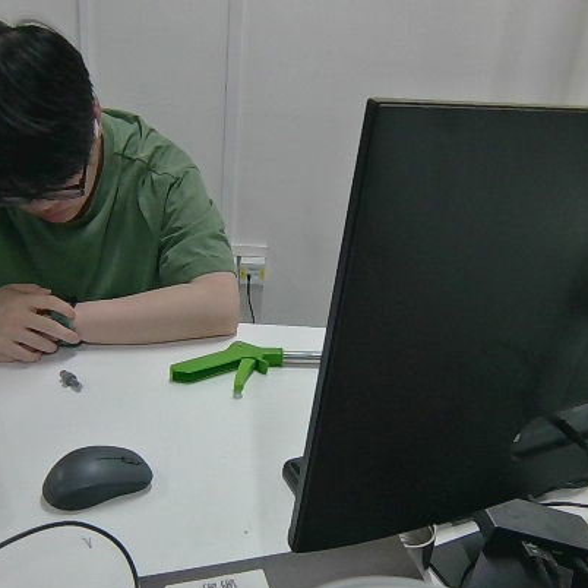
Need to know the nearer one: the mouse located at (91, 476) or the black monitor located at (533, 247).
The black monitor.
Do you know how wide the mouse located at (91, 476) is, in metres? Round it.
0.06 metres.
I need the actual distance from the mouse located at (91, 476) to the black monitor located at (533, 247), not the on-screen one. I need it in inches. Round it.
20 inches.
